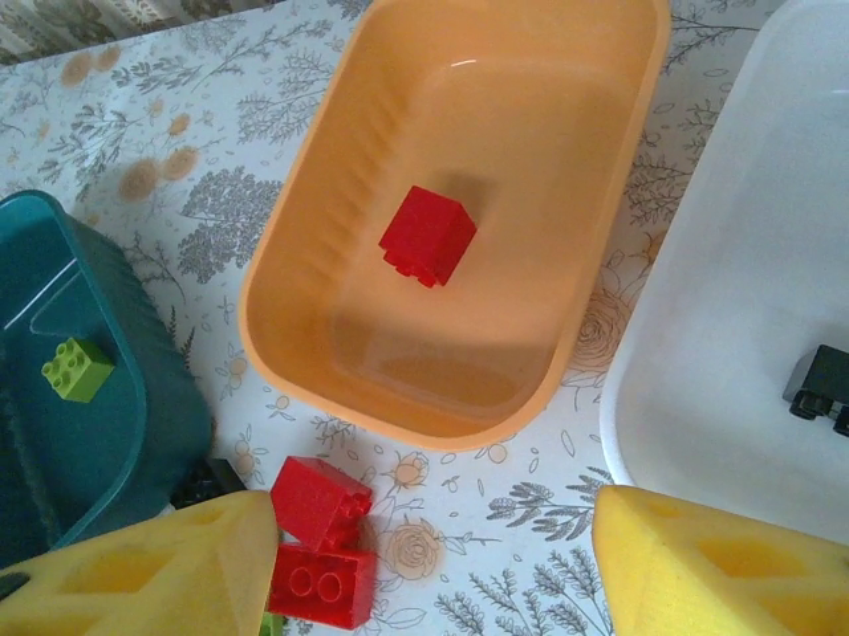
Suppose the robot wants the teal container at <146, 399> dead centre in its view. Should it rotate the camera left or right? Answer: left
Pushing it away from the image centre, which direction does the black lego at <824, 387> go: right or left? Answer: right
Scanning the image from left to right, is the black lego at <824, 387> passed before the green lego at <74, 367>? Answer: no
